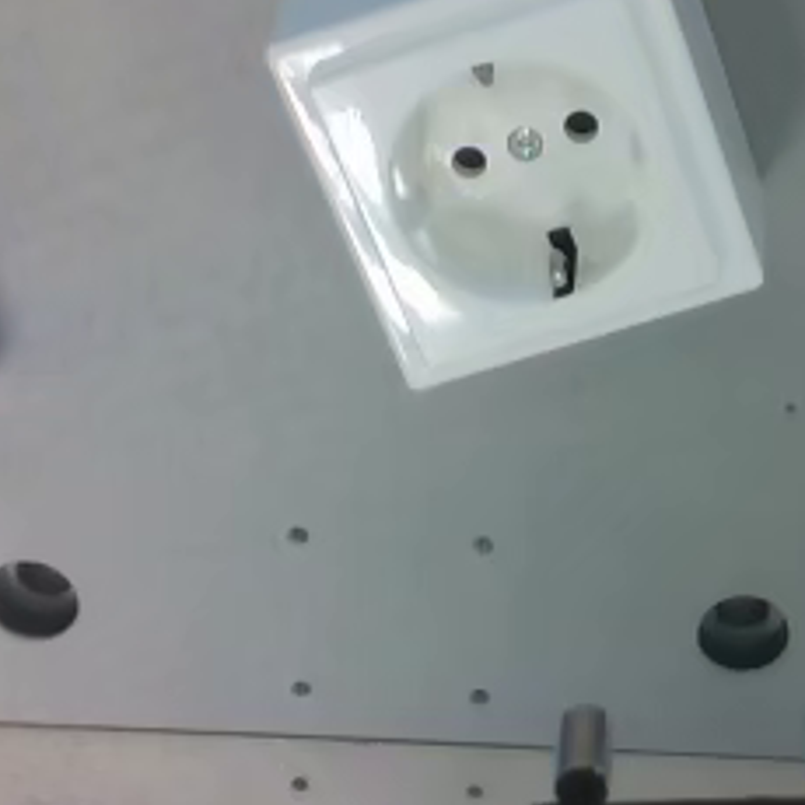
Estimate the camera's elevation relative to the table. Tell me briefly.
The camera is at 35.1 cm.
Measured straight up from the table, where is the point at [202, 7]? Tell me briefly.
It's 0.0 cm up.
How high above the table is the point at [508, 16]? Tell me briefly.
It's 4.7 cm up.
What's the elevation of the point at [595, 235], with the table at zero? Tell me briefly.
It's 3.6 cm up.
